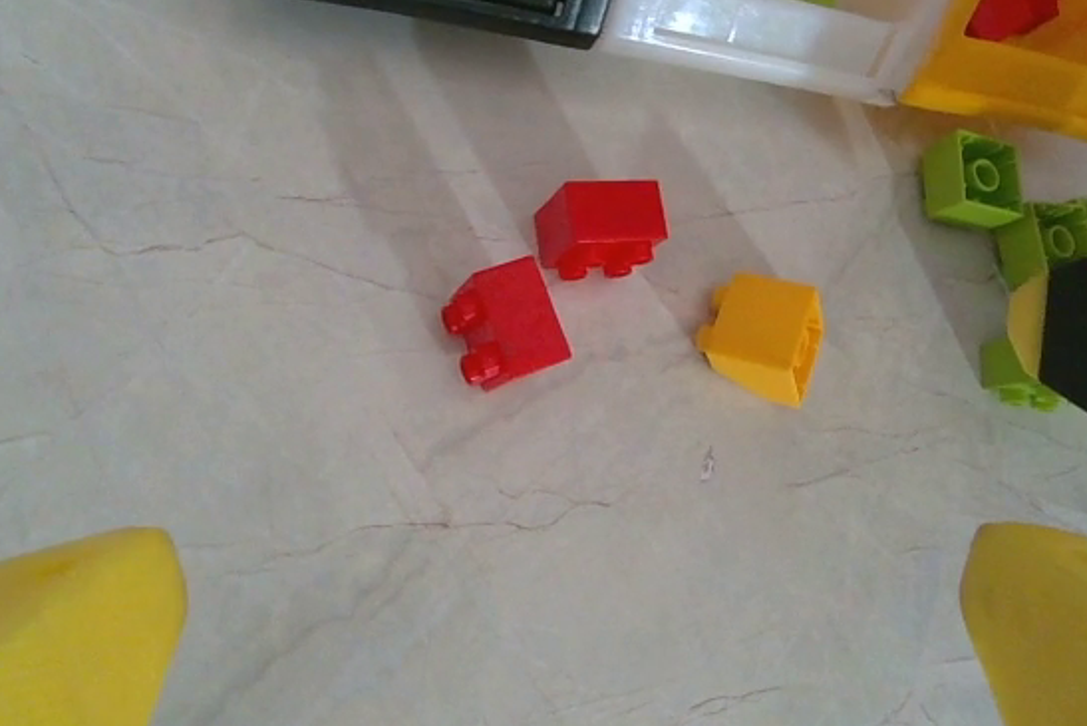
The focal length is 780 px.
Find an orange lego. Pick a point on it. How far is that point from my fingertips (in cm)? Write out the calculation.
Where the fingertips would meet: at (571, 568), depth ≈ 9.3 cm
Orange lego: at (760, 337), depth ≈ 25.2 cm
Ahead = object depth - fingertip depth = 25.2 - 9.3 = 15.9 cm
Right of the fingertips ≈ 6.2 cm
Down from the fingertips ≈ -1.5 cm
Distance = sqrt(ahead^2 + right^2 + down^2) = sqrt(15.9^2 + 6.2^2 + (-1.5)^2) = 17.1 cm
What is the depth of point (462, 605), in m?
0.222
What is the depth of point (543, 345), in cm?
21.8
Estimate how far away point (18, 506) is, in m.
0.192
